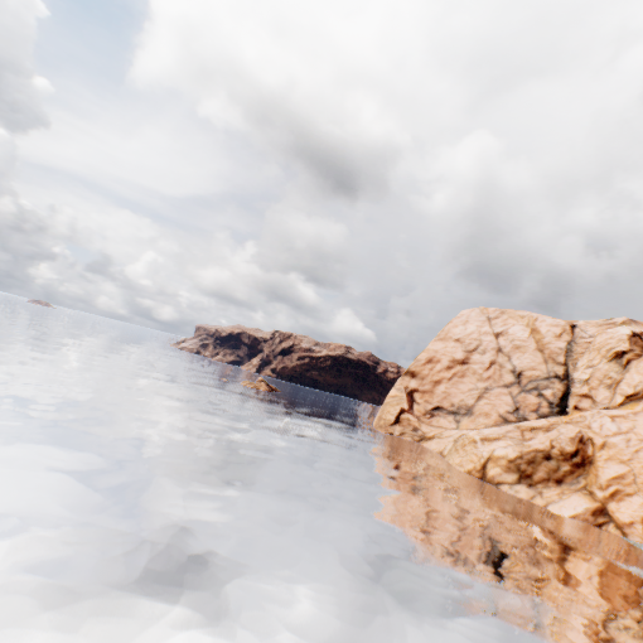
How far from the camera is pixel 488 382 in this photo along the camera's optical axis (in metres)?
71.4

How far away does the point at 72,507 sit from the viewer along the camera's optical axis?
17.2 meters

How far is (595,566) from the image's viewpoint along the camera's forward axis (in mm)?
25936

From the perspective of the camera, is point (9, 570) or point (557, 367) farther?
point (557, 367)

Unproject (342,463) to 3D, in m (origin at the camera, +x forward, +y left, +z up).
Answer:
(36.82, -1.94, -12.66)

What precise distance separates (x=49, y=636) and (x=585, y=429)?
50.1 m

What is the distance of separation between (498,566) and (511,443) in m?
28.2

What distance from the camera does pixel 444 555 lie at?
21.7m

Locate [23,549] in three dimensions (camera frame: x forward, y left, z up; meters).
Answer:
(13.78, 9.62, -7.35)

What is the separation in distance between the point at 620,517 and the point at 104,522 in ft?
137

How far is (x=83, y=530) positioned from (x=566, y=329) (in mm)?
73241

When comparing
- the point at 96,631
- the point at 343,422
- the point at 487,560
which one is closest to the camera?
the point at 96,631

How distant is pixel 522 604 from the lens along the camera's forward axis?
18.4 metres

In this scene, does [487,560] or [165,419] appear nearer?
[487,560]

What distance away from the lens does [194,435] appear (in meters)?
33.6

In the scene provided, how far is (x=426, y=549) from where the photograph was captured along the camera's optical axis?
21909 mm

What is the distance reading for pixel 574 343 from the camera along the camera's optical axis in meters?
65.7

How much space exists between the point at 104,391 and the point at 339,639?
121 ft

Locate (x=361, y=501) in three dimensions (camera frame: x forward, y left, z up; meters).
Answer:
(27.42, -2.70, -11.91)

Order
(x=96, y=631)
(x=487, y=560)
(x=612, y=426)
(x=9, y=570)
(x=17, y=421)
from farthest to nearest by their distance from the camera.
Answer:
(x=612, y=426) → (x=17, y=421) → (x=487, y=560) → (x=9, y=570) → (x=96, y=631)

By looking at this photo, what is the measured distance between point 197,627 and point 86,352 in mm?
70857

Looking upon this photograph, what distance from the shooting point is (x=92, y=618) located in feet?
37.9

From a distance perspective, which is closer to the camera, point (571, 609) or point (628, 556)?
point (571, 609)
